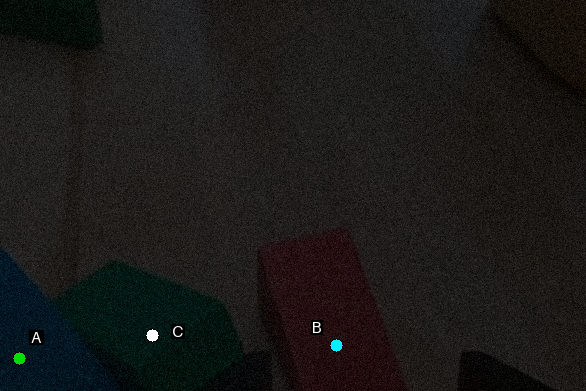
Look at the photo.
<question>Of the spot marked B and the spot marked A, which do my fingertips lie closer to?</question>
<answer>The spot marked B.</answer>
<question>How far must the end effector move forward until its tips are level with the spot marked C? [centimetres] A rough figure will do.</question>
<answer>3 cm.</answer>
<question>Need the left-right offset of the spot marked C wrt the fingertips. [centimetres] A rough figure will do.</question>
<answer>Left 5 cm.</answer>
